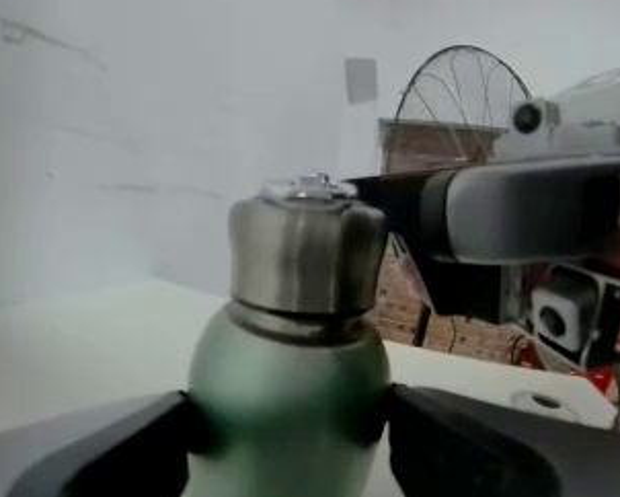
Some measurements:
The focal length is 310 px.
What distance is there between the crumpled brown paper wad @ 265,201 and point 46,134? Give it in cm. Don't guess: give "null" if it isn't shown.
null
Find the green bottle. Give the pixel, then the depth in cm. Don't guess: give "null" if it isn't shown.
280,481, 9.1 centimetres
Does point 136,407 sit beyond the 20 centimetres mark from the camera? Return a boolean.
False
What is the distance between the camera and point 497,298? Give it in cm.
15.4
